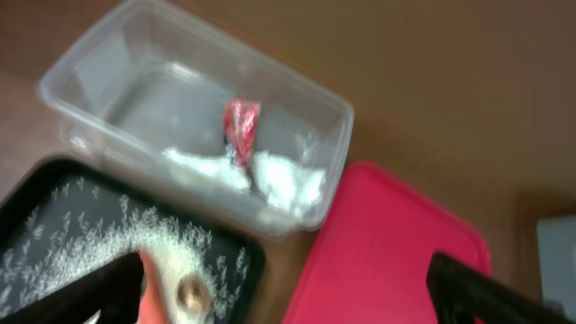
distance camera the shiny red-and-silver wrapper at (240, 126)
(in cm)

From where the picture was taken, the shiny red-and-silver wrapper at (240, 126) is about 42.9 centimeters away.

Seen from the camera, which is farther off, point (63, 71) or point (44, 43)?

Of point (63, 71) and point (44, 43), the one farther from the camera is point (44, 43).

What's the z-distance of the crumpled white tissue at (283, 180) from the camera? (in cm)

The image puts the crumpled white tissue at (283, 180) at a depth of 38.3 centimeters.

